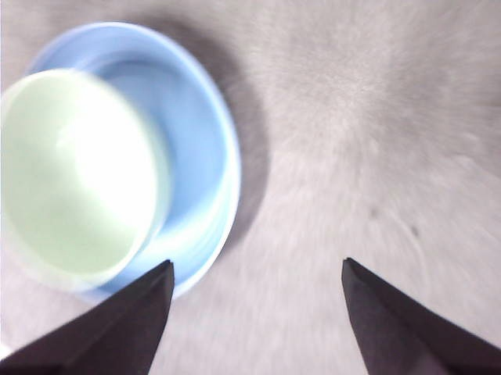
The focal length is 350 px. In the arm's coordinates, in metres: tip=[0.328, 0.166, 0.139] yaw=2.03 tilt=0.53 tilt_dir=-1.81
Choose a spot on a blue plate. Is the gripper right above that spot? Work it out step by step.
Blue plate: pixel (162, 80)
Where the gripper would land: (327, 227)
Gap right in the picture ≈ -0.116 m
Gap up in the picture ≈ 0.100 m
Picture right, in the arm's axes = (cos(yaw), sin(yaw)) = (cos(2.03), sin(2.03)) = (-0.443, 0.896)
Picture up, in the arm's axes = (-sin(yaw), cos(yaw)) = (-0.896, -0.443)
Move = gap right × picture right + gap up × picture up = -0.116 × (-0.443, 0.896) + 0.100 × (-0.896, -0.443) = (-0.038, -0.148) m
New position = tip + move = (0.328, 0.166) + (-0.038, -0.148) = (0.290, 0.018) m
Distance to move = √((-0.038)² + (-0.148)²) = 0.153 m
Lined up (within 0.02 m)? 0.153 ≥ 0.02, so no
